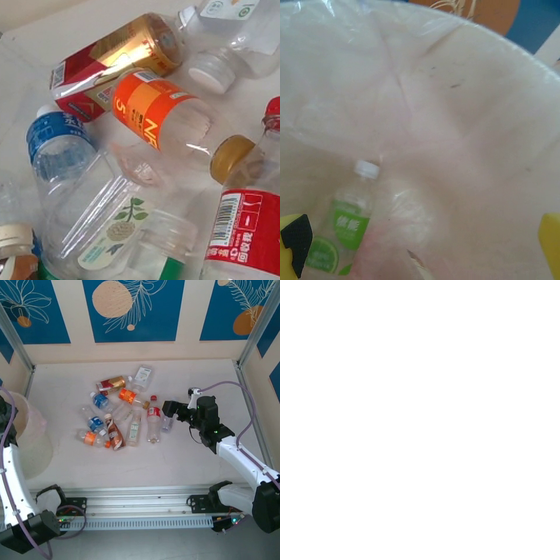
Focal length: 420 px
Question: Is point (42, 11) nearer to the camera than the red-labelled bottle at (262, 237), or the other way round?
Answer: the red-labelled bottle at (262, 237)

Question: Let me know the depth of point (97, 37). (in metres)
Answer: 0.600 m

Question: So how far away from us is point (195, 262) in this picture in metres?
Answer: 0.316 m

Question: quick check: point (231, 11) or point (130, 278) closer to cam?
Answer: point (130, 278)

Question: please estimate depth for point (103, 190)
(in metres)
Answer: 0.335 m

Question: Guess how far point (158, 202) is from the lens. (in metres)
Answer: 0.341 m

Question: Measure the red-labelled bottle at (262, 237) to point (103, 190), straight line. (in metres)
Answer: 0.144 m

